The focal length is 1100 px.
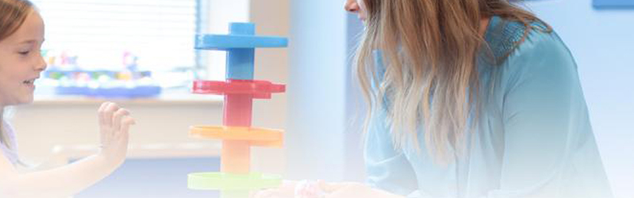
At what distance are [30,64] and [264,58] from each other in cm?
133

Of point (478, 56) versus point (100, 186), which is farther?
point (100, 186)

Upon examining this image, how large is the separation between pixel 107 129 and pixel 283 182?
25 cm

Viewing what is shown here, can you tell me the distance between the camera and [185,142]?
9.65ft

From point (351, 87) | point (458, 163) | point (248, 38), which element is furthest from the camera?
point (351, 87)

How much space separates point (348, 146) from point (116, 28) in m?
0.77

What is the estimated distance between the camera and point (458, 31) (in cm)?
134

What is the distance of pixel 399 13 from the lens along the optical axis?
1345mm

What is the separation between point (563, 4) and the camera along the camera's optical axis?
96.5 inches

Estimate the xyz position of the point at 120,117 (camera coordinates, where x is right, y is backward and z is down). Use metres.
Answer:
(-0.26, -1.43, 0.02)

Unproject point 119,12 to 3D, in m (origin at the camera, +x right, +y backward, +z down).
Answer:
(-0.55, -3.07, -0.24)

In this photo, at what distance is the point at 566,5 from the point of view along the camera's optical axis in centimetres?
244

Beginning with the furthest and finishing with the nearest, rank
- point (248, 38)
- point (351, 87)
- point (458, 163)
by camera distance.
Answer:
point (351, 87)
point (458, 163)
point (248, 38)

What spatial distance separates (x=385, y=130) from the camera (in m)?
1.56

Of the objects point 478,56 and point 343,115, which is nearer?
point 478,56

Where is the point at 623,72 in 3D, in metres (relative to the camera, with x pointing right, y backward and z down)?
(0.63, -2.30, -0.05)

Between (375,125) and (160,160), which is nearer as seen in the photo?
(375,125)

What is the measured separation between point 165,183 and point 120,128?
5.18ft

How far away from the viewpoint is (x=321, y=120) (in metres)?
2.90

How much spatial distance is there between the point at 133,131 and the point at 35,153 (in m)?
0.27

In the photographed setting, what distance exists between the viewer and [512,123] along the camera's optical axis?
52.5 inches

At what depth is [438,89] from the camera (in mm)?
1377

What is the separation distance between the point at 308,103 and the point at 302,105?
0.12 feet
